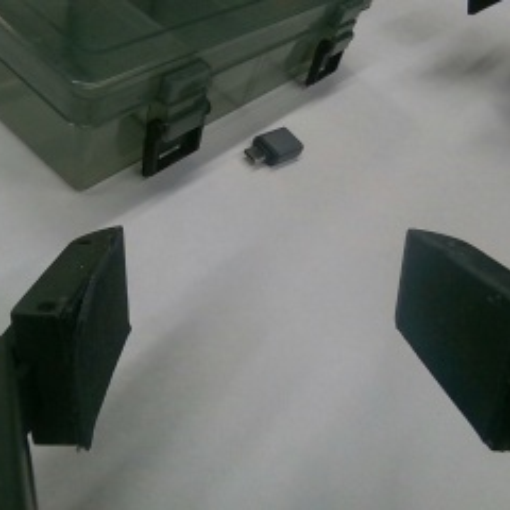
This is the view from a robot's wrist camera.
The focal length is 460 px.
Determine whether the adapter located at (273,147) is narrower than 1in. Yes.
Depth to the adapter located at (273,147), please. About 19.6cm.
